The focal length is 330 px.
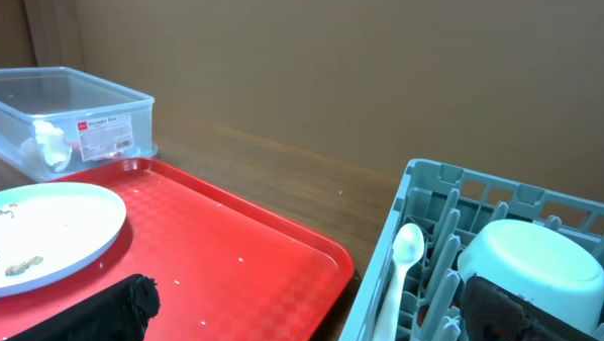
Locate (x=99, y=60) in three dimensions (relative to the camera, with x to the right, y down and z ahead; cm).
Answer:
(-54.7, -29.8, 88.7)

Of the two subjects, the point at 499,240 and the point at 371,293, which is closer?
the point at 371,293

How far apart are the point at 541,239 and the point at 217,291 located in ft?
1.03

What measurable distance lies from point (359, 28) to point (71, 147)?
19.02 inches

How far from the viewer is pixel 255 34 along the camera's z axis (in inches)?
25.83

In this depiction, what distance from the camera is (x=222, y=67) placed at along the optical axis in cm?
71.9

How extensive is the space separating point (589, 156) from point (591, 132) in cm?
3.7

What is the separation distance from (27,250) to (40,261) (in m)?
0.03

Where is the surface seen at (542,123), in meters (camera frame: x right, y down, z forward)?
(0.369, -0.071, 0.491)

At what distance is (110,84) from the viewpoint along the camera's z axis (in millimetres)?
600

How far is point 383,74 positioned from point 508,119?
0.21 meters

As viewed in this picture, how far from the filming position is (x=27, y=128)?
42.5cm

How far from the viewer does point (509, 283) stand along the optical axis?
0.27 metres

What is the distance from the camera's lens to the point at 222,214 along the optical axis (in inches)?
17.56

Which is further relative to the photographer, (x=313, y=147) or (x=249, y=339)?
(x=313, y=147)

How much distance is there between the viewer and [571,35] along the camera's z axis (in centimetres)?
44.2

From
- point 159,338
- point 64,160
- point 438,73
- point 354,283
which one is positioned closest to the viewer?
point 159,338

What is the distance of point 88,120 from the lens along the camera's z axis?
0.46m

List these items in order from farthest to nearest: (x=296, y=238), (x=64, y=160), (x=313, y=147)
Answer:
(x=313, y=147), (x=64, y=160), (x=296, y=238)

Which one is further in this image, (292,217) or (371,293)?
(292,217)

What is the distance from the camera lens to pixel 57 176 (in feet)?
1.51

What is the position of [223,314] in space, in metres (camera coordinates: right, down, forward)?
(-0.072, 0.133, 0.303)

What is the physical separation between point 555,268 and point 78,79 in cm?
80.2
